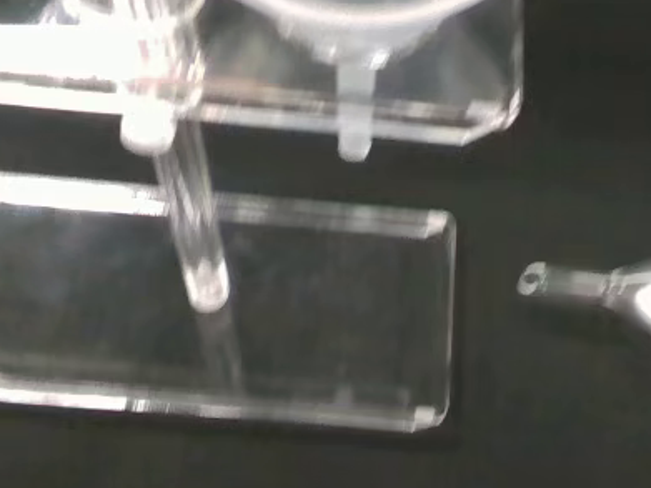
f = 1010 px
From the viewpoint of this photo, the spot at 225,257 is 0.431 meters away.
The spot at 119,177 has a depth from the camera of 0.453 meters.
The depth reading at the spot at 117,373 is 0.405 meters.
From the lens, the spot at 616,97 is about 0.478 meters away.
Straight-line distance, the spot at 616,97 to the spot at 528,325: 0.134 meters.
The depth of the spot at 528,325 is 0.417 meters.
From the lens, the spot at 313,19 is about 0.214 meters away.
